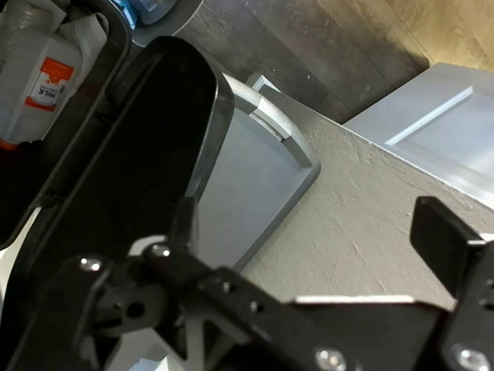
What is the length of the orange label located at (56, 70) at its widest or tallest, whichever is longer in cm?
close to 9.9 cm
